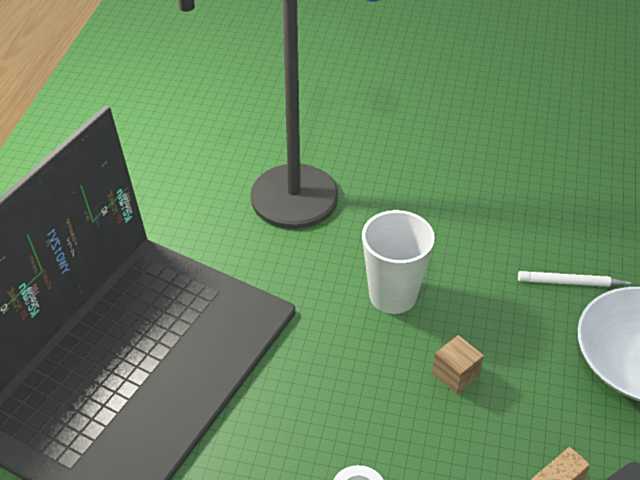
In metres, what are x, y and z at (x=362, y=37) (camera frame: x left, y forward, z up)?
(-0.065, 1.482, 0.309)

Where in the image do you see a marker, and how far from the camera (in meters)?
(569, 279), 1.132 meters

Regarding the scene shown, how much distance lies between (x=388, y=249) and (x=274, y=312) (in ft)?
0.489

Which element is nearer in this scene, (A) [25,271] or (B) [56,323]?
(A) [25,271]

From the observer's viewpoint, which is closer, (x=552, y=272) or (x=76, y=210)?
(x=76, y=210)

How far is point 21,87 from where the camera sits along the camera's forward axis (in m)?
2.370

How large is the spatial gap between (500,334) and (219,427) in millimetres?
330

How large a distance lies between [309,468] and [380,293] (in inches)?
8.57

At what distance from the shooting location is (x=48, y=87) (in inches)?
54.97

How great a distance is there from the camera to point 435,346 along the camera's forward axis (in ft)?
3.534

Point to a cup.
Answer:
(396, 243)

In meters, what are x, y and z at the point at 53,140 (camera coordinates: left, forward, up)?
(0.361, 1.316, 0.135)

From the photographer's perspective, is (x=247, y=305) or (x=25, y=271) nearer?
(x=25, y=271)

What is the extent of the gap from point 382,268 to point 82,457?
36.4 centimetres

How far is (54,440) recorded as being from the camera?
98.0 centimetres

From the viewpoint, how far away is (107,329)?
1.077 meters

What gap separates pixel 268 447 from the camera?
38.92 inches

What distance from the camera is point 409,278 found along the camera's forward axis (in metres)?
1.056

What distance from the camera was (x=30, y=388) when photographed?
1022 millimetres
